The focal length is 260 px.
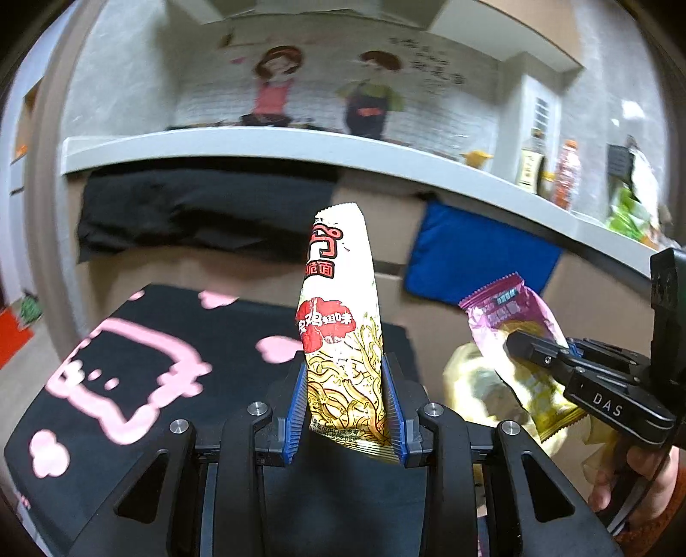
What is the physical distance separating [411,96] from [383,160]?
71.0 cm

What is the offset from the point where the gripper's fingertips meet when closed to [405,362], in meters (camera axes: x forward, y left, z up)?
(0.295, -0.104, -0.089)

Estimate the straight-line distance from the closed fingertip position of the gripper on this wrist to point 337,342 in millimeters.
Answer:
23

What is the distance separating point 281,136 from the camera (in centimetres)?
37.5

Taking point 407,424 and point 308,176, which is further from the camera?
point 308,176

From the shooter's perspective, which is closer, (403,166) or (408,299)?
(403,166)

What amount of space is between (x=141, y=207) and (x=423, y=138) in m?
0.967

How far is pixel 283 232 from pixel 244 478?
41.1cm

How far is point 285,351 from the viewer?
0.405m

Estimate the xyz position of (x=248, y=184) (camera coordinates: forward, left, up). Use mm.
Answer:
(410, 165, 182)

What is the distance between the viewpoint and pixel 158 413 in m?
0.243

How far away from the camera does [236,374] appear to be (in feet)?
1.115

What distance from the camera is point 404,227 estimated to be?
46.5cm

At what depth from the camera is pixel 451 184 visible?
0.406 metres

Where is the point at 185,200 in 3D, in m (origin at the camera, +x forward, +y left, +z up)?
(0.395, 0.285, 0.161)

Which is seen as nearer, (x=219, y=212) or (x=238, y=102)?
(x=219, y=212)

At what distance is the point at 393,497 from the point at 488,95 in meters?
1.312

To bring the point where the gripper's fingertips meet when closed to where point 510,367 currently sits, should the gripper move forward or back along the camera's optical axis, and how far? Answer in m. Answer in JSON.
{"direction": "forward", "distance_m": 0.025}

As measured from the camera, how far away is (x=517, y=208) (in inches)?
16.35

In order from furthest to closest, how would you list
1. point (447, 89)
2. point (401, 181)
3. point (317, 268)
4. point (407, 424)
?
point (447, 89) > point (401, 181) > point (317, 268) > point (407, 424)

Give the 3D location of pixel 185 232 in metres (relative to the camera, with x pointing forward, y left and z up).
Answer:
(0.436, 0.307, 0.110)

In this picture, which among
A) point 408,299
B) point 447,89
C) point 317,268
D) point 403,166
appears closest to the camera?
point 317,268

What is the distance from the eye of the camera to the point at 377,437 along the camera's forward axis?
3.84 inches

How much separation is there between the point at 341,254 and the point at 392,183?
351 millimetres

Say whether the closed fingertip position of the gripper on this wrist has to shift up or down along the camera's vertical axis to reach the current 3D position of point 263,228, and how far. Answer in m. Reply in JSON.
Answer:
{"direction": "up", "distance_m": 0.138}

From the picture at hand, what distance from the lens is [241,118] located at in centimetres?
83.9

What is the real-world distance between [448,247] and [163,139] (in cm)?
60.0
